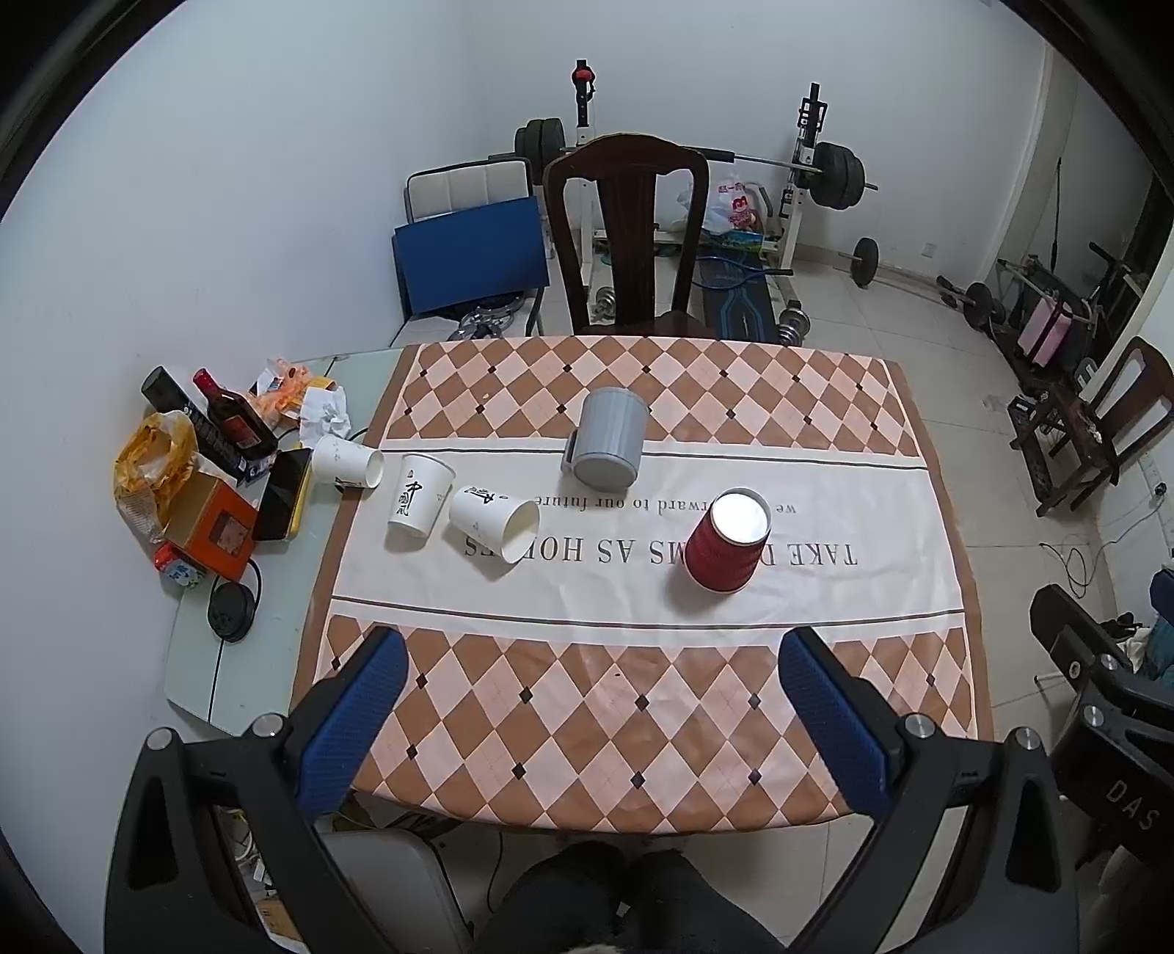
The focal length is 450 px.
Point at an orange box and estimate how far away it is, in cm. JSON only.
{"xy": [210, 525], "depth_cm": 43.5}
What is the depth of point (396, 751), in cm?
38.9
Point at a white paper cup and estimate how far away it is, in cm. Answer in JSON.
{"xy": [499, 521], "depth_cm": 45.2}
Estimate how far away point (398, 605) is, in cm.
47.7
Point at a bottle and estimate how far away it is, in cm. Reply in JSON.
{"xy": [230, 412], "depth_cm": 51.6}
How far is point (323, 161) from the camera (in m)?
0.650
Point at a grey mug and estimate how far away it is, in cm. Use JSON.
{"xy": [605, 448], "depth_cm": 48.0}
